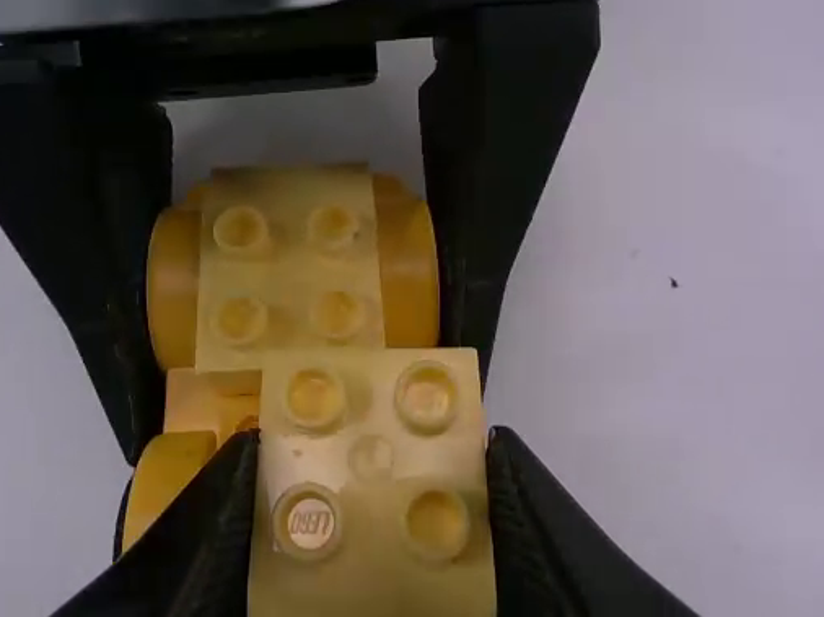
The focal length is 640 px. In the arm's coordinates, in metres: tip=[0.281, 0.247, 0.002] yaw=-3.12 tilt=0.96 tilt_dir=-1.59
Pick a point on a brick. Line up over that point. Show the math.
Brick: at (370, 463)
Where the gripper would land: (376, 467)
Offset right in the image ≈ -0.001 m
Offset up in the image ≈ 0.000 m
Image right, in the arm's axes = (cos(yaw), sin(yaw)) = (cos(-3.12), sin(-3.12)) = (-1.000, -0.022)
Image up, in the arm's axes = (-sin(yaw), cos(yaw)) = (0.022, -1.000)
Move = offset right × image right + offset up × image up = -0.001 × (-1.000, -0.022) + 0.000 × (0.022, -1.000) = (0.001, 0.000) m
New position = tip + move = (0.281, 0.247) + (0.001, 0.000) = (0.282, 0.247) m
Length of the move = √(0.001² + 0.000²) = 0.001 m
Lined up before the move (within 0.02 m)? 0.001 < 0.02, so yes
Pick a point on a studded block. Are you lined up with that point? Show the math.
Studded block: at (290, 264)
Where the gripper would land: (376, 467)
Offset right in the image ≈ -0.014 m
Offset up in the image ≈ 0.034 m
Image right, in the arm's axes = (cos(yaw), sin(yaw)) = (cos(-3.12), sin(-3.12)) = (-1.000, -0.022)
Image up, in the arm's axes = (-sin(yaw), cos(yaw)) = (0.022, -1.000)
Move = offset right × image right + offset up × image up = -0.014 × (-1.000, -0.022) + 0.034 × (0.022, -1.000) = (0.015, -0.034) m
New position = tip + move = (0.281, 0.247) + (0.015, -0.034) = (0.296, 0.213) m
Length of the move = √(0.015² + (-0.034)²) = 0.037 m
Lined up (within 0.02 m)? 0.037 ≥ 0.02, so no
